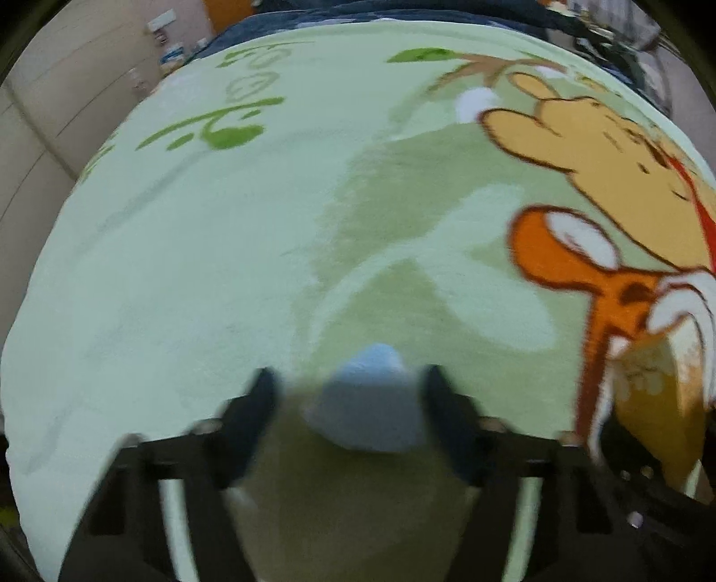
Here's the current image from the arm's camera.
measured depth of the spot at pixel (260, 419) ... 3.5 inches
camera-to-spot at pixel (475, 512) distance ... 1.8 inches
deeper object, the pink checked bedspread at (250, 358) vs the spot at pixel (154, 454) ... Pink checked bedspread not found
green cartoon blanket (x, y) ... (223, 246)
